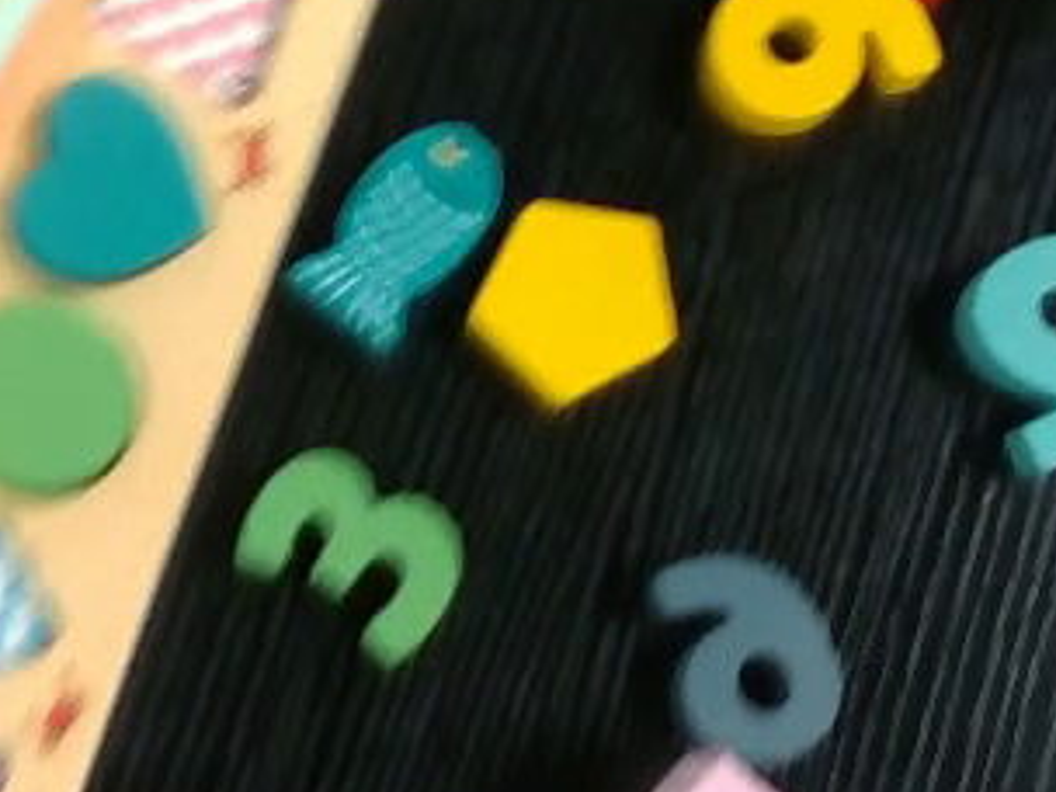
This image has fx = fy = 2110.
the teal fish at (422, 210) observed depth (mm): 368
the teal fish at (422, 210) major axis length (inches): 1.7
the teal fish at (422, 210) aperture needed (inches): 0.9
